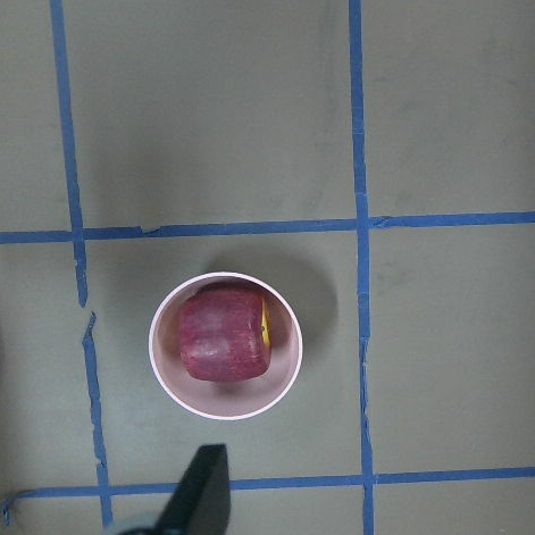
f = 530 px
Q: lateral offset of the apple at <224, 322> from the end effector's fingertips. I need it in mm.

Left by 107 mm.

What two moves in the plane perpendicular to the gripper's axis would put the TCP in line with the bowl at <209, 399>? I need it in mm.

Left by 127 mm; down by 81 mm.

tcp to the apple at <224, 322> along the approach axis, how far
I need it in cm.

24.0 cm.

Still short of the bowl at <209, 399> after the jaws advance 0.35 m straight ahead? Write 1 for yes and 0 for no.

0

